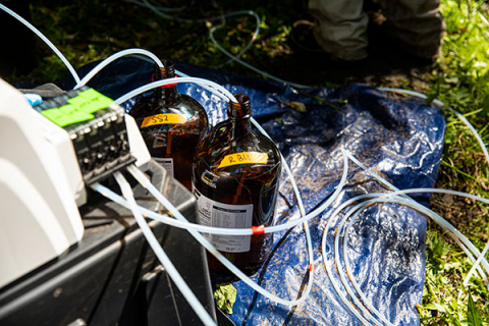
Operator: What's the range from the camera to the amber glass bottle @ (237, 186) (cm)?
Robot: approx. 102.3 cm
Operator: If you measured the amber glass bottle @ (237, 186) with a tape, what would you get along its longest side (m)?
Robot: approx. 0.313 m
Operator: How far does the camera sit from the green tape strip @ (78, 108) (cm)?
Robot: approx. 75.6 cm
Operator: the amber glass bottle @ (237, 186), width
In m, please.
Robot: approx. 0.146 m
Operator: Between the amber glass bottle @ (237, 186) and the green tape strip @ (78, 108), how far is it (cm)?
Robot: approx. 35.6 cm
